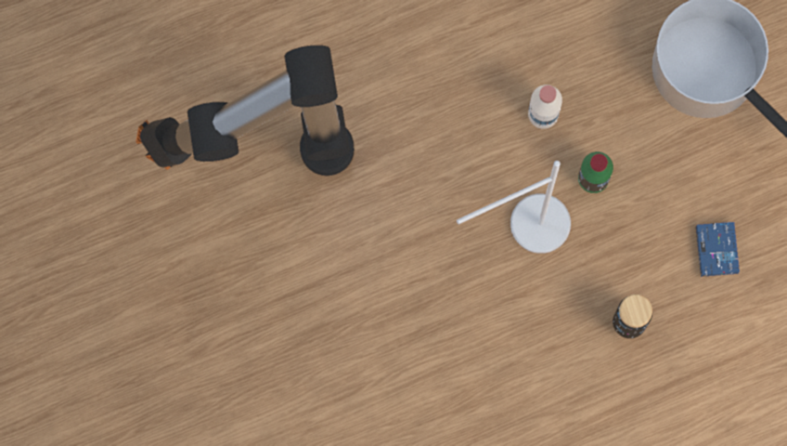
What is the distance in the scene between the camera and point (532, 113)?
428.6 cm

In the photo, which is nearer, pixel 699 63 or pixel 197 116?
pixel 197 116

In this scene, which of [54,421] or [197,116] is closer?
[197,116]

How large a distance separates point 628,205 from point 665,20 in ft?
1.120

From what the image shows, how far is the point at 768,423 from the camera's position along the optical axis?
166.39 inches

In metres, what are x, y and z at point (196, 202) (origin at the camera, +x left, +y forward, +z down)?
(0.359, 4.314, -0.038)

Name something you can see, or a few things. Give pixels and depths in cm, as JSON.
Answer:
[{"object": "jar", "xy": [632, 316], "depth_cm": 413.9}, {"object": "pot", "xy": [713, 60], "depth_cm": 436.1}]

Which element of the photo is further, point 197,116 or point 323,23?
point 323,23

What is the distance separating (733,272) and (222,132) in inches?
39.27

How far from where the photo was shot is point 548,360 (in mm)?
4251

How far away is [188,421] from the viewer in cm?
423.1

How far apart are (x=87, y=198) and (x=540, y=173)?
0.828m

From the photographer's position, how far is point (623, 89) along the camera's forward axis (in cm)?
435.5

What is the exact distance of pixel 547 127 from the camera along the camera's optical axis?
4336mm

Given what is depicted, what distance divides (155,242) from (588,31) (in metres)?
0.888

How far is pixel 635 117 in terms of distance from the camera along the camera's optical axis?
434.4cm

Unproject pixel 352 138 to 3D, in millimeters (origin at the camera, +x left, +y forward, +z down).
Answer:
(75, 4304, -153)

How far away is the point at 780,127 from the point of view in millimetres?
4207
